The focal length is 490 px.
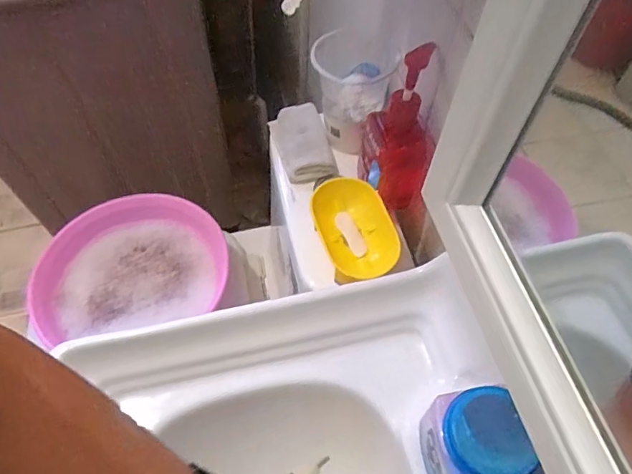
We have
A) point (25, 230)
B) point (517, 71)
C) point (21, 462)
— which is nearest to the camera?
point (517, 71)

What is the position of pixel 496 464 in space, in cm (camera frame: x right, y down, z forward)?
(14.4, 18.1, 38.7)

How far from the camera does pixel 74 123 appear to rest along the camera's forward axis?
1080mm

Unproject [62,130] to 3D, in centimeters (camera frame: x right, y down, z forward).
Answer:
(-56.7, -23.8, 109.1)

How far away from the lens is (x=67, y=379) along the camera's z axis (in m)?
0.300

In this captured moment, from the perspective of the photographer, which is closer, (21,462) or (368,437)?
(21,462)

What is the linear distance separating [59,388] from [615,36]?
235.2 cm

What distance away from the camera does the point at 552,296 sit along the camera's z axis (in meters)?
0.621

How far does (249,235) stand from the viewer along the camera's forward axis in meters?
1.114

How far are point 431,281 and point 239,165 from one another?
739 mm

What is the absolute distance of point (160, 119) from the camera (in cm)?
111.9

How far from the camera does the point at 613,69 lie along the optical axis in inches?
81.72

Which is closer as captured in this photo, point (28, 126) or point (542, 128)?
point (28, 126)

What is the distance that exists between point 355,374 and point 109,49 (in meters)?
0.789

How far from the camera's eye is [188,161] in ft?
3.956

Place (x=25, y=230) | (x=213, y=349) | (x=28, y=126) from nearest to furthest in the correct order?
(x=213, y=349)
(x=28, y=126)
(x=25, y=230)

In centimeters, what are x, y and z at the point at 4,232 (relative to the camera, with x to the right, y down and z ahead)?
(-105.6, -1.6, 165.2)

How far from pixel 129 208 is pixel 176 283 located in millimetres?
167

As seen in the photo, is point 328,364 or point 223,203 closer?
point 328,364

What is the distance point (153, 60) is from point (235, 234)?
15.88 inches

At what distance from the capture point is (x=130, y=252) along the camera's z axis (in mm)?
918

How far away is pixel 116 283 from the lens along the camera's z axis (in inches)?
35.16

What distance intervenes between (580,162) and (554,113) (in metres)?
0.262
